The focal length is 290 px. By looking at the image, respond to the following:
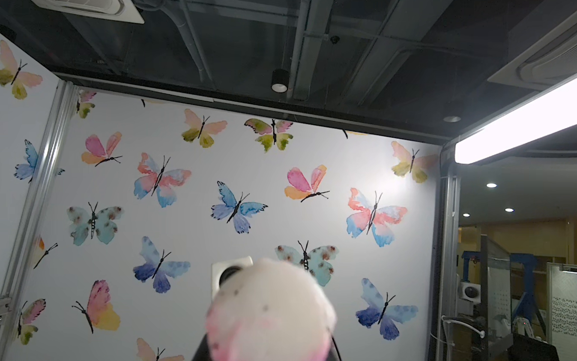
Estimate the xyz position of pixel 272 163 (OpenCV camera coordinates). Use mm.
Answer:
(-46, -39, 754)

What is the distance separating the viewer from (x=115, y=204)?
70.4 centimetres

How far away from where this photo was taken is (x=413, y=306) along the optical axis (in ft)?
2.392

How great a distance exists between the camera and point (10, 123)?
59.2 cm

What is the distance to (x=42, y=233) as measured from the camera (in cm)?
67.8

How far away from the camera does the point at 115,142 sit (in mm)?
728

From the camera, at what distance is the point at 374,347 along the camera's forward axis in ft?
2.316

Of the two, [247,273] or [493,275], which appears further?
[493,275]

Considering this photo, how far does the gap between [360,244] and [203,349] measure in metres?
0.698

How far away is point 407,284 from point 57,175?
0.934m

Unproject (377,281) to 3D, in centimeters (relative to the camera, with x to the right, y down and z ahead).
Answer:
(21.2, 23.1, 73.1)

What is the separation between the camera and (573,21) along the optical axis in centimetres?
210.3

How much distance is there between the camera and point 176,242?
2.309 feet

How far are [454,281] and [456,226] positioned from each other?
4.78 inches

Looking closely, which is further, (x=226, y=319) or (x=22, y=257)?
(x=22, y=257)

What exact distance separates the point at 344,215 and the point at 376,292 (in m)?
0.187

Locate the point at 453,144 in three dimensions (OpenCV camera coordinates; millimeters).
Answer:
(391, -81, 739)

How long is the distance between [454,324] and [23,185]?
1.061 meters

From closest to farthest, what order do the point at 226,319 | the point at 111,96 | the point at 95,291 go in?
the point at 226,319 < the point at 95,291 < the point at 111,96

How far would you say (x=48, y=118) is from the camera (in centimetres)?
69.4

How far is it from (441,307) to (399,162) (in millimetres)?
334

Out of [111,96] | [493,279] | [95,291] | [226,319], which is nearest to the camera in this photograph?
[226,319]
